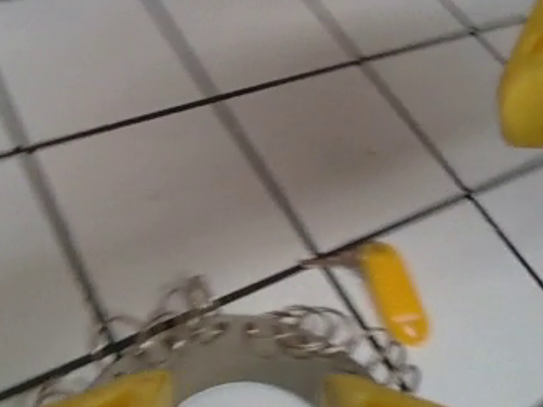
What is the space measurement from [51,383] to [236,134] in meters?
0.15

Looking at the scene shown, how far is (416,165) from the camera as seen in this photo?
13.60 inches

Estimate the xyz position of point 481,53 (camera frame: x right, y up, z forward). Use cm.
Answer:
(13.5, 9.7, 41.8)

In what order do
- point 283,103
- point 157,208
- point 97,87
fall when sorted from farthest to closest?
1. point 283,103
2. point 97,87
3. point 157,208

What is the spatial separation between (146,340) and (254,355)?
0.04 meters

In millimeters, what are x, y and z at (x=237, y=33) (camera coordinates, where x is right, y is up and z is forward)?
(-19, 97, 365)

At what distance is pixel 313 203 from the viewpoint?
31.2cm

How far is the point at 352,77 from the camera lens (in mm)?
371

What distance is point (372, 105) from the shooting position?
362 mm

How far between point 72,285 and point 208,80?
0.443ft

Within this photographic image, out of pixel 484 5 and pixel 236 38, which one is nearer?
pixel 236 38

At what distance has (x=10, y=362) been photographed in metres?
0.23

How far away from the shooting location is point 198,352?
25.6cm

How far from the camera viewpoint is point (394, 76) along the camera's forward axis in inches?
14.98

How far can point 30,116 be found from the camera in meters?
0.29

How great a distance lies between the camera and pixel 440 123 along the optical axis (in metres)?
0.37

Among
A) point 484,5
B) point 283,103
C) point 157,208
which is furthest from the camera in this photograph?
point 484,5

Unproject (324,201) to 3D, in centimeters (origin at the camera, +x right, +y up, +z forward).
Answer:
(2.5, 0.1, 31.5)

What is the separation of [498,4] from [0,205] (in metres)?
0.36

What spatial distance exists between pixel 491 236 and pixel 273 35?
0.534 feet

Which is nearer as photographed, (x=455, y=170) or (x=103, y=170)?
(x=103, y=170)

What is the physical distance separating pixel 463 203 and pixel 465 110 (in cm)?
7.0

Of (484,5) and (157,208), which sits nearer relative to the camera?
(157,208)
